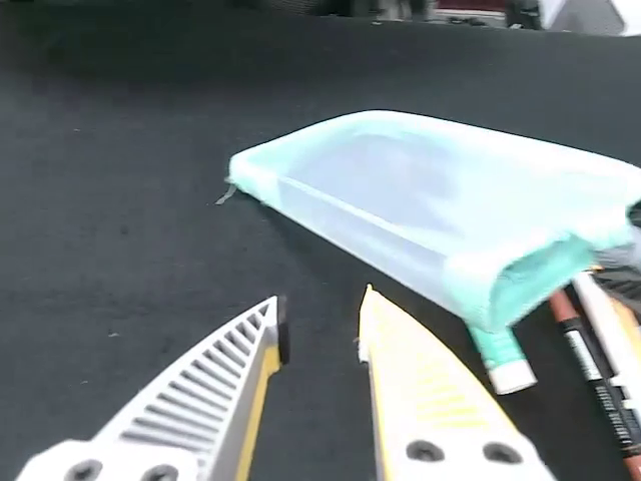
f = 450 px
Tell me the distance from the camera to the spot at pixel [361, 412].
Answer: 247 millimeters
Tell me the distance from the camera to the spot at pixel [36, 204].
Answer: 302 millimeters
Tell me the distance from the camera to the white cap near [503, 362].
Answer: 249 millimeters
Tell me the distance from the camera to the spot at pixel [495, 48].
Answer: 416 millimeters
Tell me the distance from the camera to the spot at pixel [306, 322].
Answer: 271 millimeters
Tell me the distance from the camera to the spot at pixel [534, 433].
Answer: 249 millimeters
